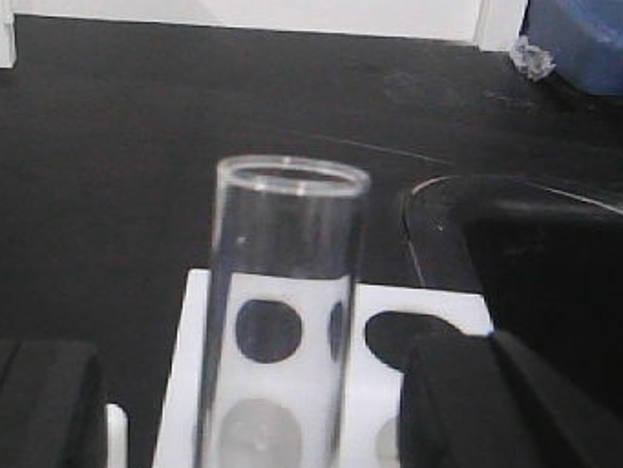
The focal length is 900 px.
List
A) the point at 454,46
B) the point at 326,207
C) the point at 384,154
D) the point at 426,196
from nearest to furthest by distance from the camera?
the point at 326,207 → the point at 426,196 → the point at 384,154 → the point at 454,46

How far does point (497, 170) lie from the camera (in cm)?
46.2

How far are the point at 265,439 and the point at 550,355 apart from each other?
0.32 m

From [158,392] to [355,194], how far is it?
216 millimetres

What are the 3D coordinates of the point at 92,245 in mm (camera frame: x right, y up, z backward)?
(-92, -5, -375)

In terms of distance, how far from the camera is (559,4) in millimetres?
544

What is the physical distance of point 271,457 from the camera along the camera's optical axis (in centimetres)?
12.1

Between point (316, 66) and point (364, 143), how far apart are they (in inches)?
3.85

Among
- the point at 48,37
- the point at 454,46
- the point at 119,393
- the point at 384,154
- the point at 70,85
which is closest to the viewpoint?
the point at 119,393

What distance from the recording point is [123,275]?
361 millimetres

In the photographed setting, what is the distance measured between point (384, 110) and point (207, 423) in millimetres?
399

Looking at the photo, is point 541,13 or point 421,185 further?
point 541,13

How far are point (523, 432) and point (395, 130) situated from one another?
400mm

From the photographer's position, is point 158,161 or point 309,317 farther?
point 158,161

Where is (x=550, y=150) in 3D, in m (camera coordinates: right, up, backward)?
(0.125, 0.044, -0.485)

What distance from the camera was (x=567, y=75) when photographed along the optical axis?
0.53 m

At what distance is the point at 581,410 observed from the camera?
9.3 centimetres

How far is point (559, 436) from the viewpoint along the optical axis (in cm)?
8.9

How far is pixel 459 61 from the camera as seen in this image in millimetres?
577

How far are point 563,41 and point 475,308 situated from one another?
360 mm

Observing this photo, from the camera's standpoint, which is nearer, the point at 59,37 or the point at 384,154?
the point at 384,154

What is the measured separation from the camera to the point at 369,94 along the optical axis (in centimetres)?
52.4

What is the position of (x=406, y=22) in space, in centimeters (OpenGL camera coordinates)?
(6.3, 14.1, -60.1)
